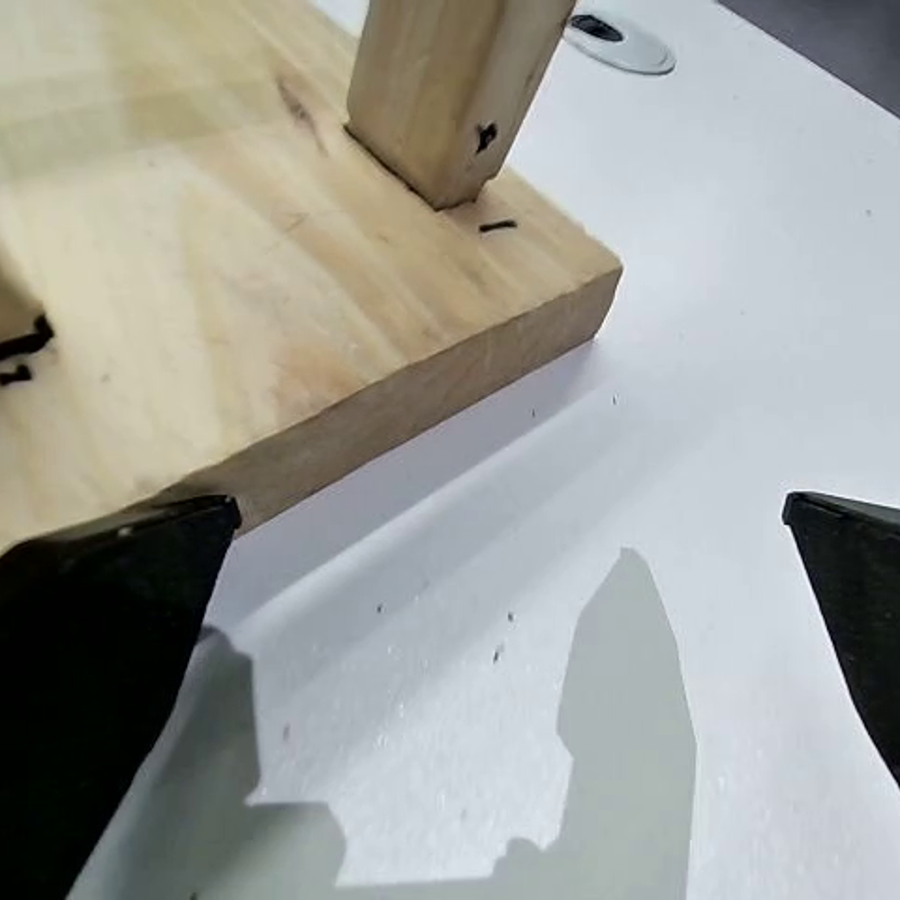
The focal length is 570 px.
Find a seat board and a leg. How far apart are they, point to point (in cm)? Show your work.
Seat board: at (162, 227), depth ≈ 11.0 cm
Leg: at (439, 74), depth ≈ 11.8 cm
Offset in the image plane ≈ 6.3 cm
Depth offset = 11.8 − 11.0 = 0.8 cm
Straight-line distance = √(offset in the image plane² + depth offset²) = √(6.3² + 0.8²) = 6.4 cm
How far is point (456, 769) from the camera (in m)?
0.094
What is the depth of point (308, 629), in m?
0.101
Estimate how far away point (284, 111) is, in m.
0.143
